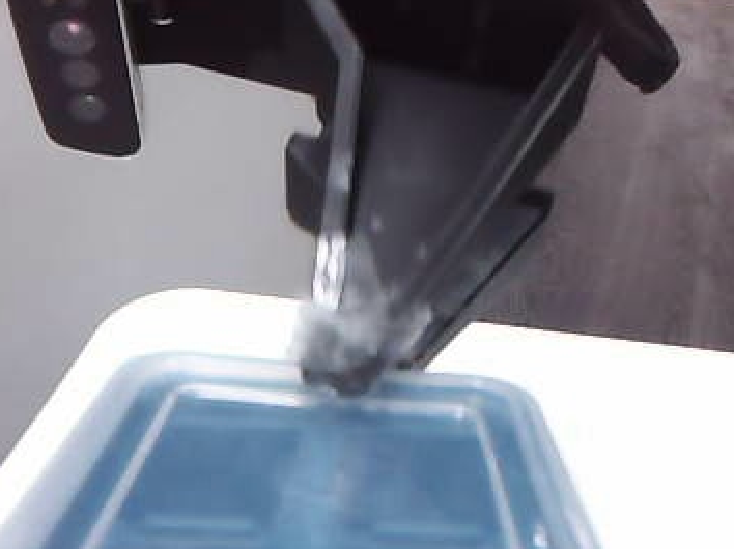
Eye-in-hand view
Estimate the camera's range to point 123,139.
Point 123,139 sits about 23.8 cm away.
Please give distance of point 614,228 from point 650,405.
Estimated: 149.0 cm.
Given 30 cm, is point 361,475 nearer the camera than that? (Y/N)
Y
